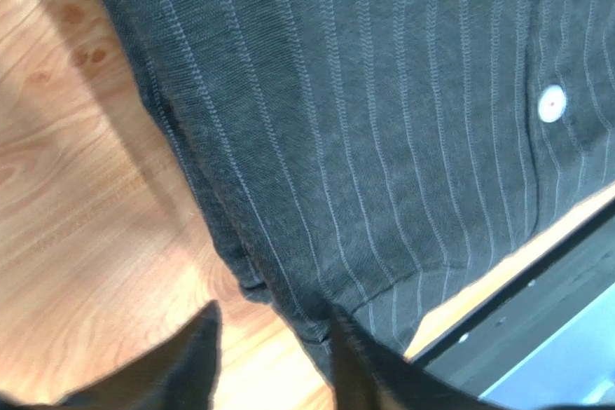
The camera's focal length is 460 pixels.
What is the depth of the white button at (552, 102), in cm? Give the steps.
Physical size ≈ 1.5 cm
Edges: (545, 122), (559, 86)
Apparent size = sqrt((559 - 545)^2 + (122 - 86)^2) = 39 px
Distance = focal length * physical size / apparent size = 460 * 1.5 / 39 = 17.7 cm
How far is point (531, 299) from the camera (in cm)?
37.3
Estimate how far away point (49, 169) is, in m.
0.133
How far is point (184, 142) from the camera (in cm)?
13.7
